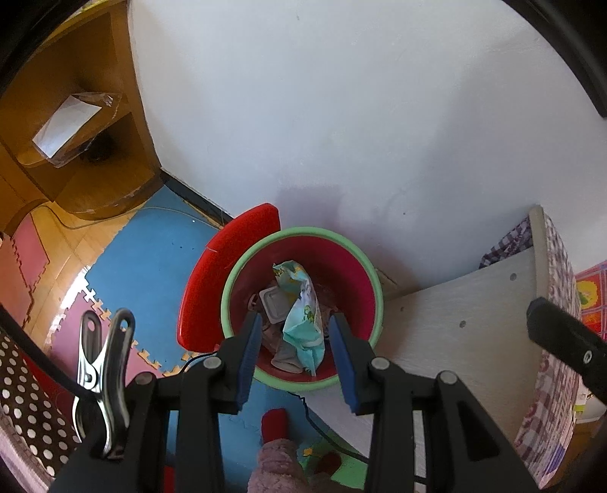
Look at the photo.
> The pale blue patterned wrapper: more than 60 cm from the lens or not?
no
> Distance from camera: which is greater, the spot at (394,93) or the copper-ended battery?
I don't see any copper-ended battery in this image.
